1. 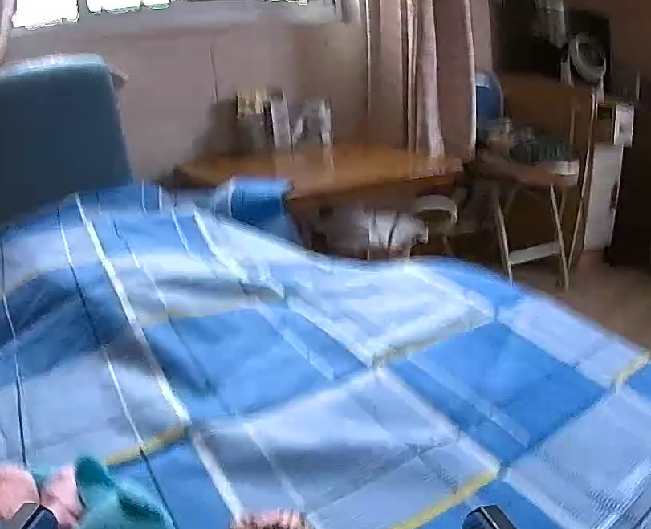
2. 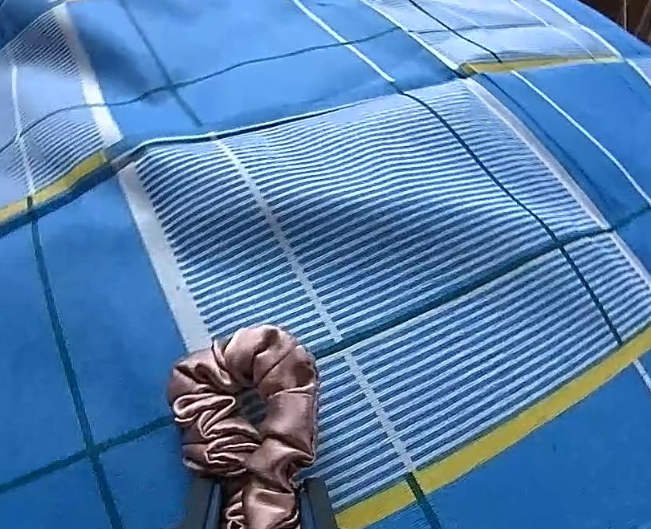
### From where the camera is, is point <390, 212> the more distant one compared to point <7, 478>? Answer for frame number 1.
Yes

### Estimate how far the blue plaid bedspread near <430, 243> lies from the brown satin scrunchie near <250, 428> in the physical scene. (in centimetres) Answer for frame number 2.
8.9 centimetres

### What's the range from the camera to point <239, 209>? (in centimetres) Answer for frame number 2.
16.9 centimetres

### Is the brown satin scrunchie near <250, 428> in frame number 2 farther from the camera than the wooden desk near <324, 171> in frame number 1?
No

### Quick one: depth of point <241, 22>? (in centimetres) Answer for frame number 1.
130.2 centimetres

